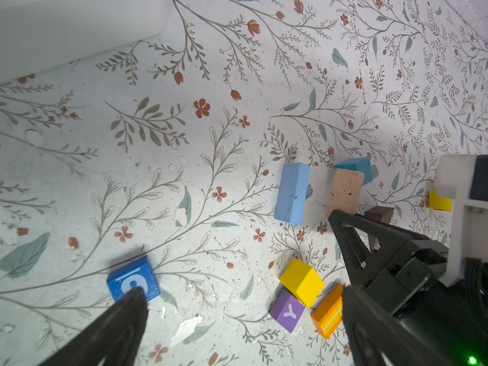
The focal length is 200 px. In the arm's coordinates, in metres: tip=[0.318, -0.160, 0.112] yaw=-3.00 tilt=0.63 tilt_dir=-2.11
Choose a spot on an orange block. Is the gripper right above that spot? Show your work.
Orange block: at (328, 315)
Going straight down, the gripper lands at: (195, 240)
Offset right in the image ≈ 0.156 m
Offset up in the image ≈ -0.102 m
Image right, in the arm's axes = (cos(yaw), sin(yaw)) = (cos(-3.00), sin(-3.00)) = (-0.990, -0.141)
Image up, in the arm's axes = (-sin(yaw), cos(yaw)) = (0.141, -0.990)
Move = offset right * image right + offset up * image up = 0.156 * (-0.990, -0.141) + (-0.102) * (0.141, -0.990) = (-0.169, 0.079) m
New position = tip + move = (0.318, -0.160) + (-0.169, 0.079) = (0.149, -0.081) m
Distance to move = sqrt((-0.169)^2 + 0.079^2) = 0.187 m
Lined up (within 0.02 m)? 0.187 >= 0.02, so no
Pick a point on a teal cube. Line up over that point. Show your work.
Teal cube: at (360, 164)
Going straight down, the gripper lands at: (195, 240)
Offset right in the image ≈ 0.194 m
Offset up in the image ≈ 0.071 m
Image right, in the arm's axes = (cos(yaw), sin(yaw)) = (cos(-3.00), sin(-3.00)) = (-0.990, -0.141)
Image up, in the arm's axes = (-sin(yaw), cos(yaw)) = (0.141, -0.990)
Move = offset right * image right + offset up * image up = 0.194 * (-0.990, -0.141) + 0.071 * (0.141, -0.990) = (-0.182, -0.098) m
New position = tip + move = (0.318, -0.160) + (-0.182, -0.098) = (0.136, -0.258) m
Distance to move = sqrt((-0.182)^2 + (-0.098)^2) = 0.207 m
Lined up to begin with (within 0.02 m)? 0.207 >= 0.02, so no
